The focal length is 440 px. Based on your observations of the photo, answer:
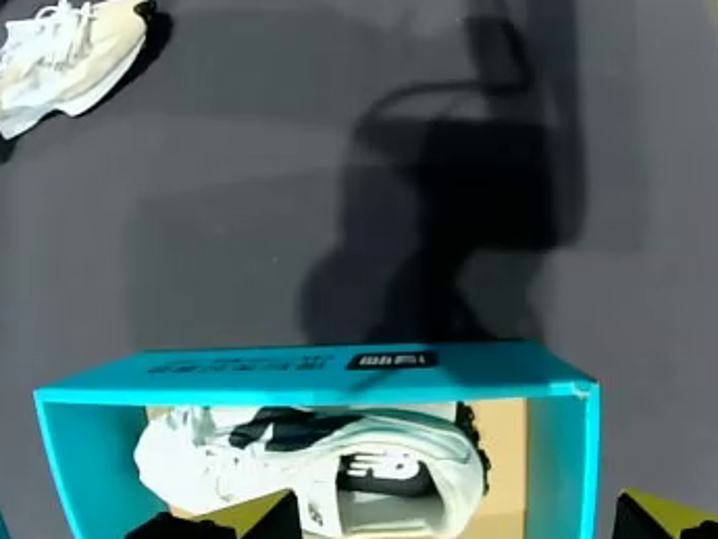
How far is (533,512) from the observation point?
0.308 metres

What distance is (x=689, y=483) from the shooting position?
0.996 ft

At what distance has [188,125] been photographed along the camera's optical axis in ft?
1.260

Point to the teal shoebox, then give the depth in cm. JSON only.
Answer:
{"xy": [319, 381], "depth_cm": 23.8}

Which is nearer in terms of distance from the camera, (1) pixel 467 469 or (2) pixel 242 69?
(1) pixel 467 469

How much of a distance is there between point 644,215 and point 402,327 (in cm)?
23.1

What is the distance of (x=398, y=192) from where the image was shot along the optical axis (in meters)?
0.352

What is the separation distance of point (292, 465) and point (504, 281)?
8.37 inches

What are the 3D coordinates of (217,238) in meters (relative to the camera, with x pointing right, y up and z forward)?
(-0.126, 0.030, 0.375)

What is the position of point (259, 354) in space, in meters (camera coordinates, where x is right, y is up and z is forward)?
(-0.080, -0.064, 0.338)

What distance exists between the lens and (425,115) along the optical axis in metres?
0.350

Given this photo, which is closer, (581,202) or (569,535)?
(569,535)

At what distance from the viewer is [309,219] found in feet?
1.190

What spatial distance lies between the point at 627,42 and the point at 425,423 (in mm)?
388

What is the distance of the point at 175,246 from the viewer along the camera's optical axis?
0.382m

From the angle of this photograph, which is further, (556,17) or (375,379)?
(556,17)

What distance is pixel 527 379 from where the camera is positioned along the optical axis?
21.1cm

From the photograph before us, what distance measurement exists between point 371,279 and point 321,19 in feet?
0.818
